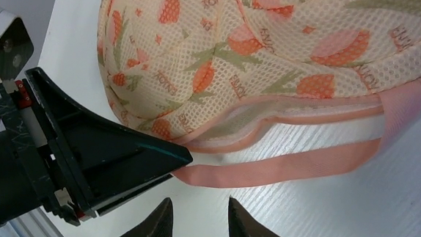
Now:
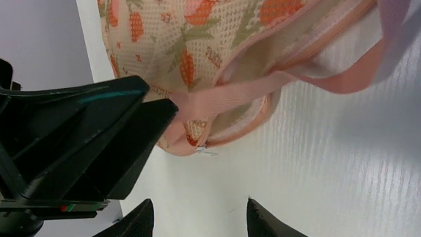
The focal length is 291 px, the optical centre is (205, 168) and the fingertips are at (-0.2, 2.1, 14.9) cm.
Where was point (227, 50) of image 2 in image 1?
[257, 91]
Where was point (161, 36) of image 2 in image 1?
[194, 37]
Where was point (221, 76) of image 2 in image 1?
[237, 106]
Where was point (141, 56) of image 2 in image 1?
[162, 40]
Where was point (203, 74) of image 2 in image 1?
[218, 93]
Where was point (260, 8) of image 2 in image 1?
[301, 79]
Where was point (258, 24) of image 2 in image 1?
[293, 89]
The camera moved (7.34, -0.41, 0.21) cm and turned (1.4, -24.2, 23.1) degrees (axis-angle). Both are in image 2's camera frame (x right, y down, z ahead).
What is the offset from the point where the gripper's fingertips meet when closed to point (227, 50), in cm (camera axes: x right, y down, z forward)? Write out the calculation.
In image 1: (257, 91)
Lens distortion: small
With the camera's turn undone = (257, 91) rotated by (-1.4, 24.2, -23.1) degrees = (356, 44)
Shift in x = 356 - 227 = 129 px
Pixels from centre = 356 - 205 = 151 px
Depth = (focal length · move right - pixels from centre · move ahead) / shift = (291 · 7.34 - 151 · 0.21) / 129 = (2135.94 - 31.71) / 129 = 2104.23 / 129 = 16.3 cm
Right of the camera = (x - centre x) · depth / focal length = (227 - 205) · 16.3 / 291 = 1.2 cm
Down from the camera = (y - centre y) · depth / focal length = (50 - 168) · 16.3 / 291 = -6.6 cm
Offset = (right, down, depth) - fingertips = (1.2, -6.6, 16.3) - (-0.2, 2.1, 14.9) = (1.4, -8.7, 1.4) cm
Is that point where the fingertips would close? no
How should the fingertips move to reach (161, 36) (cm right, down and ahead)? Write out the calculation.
In image 1: (194, 37)
Lens distortion: small
With the camera's turn undone = (194, 37) rotated by (-1.4, 24.2, -23.1) degrees = (266, 31)
Shift in x = 266 - 161 = 105 px
Pixels from centre = 266 - 205 = 61 px
Depth = (focal length · move right - pixels from centre · move ahead) / shift = (291 · 7.34 - 61 · 0.21) / 105 = (2135.94 - 12.81) / 105 = 2123.13 / 105 = 20.2 cm
Right of the camera ≈ -3.1 cm
Down from the camera ≈ -9.4 cm
Offset = (right, down, depth) - fingertips = (-3.1, -9.4, 20.2) - (-0.2, 2.1, 14.9) = (-2.9, -11.5, 5.3) cm
Is that point where the fingertips would close? no
